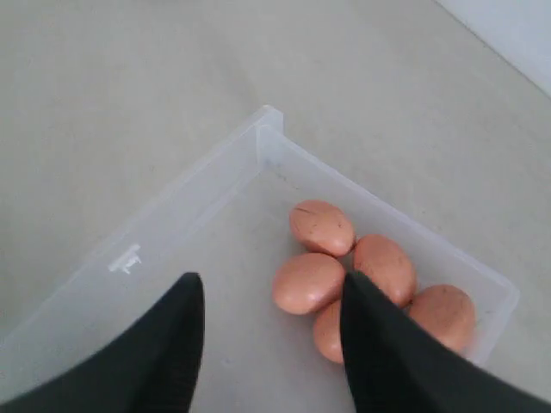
[request] Would the brown egg at 320,225 make it through a 2.7 centimetres-wide passage?
[reply] nope
